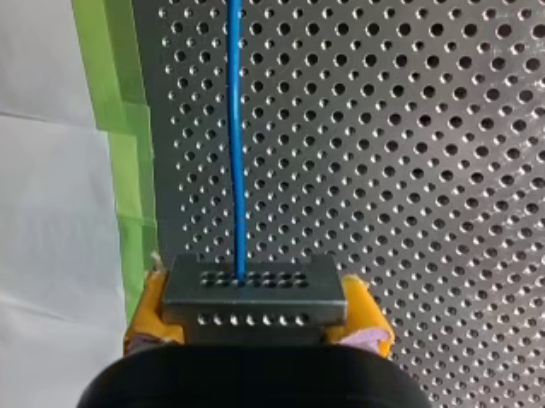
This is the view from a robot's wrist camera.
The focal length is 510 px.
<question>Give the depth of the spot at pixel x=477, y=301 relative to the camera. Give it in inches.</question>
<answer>16.7 inches</answer>
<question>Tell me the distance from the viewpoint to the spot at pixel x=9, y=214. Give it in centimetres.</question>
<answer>52.3 centimetres</answer>
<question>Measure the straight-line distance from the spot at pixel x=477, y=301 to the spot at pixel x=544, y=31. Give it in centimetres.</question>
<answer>20.8 centimetres</answer>
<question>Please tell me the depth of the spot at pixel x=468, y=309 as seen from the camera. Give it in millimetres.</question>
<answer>429 millimetres</answer>
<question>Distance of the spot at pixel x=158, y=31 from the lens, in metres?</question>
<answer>0.385 metres</answer>
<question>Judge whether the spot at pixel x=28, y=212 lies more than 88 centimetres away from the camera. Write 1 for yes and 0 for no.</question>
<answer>0</answer>
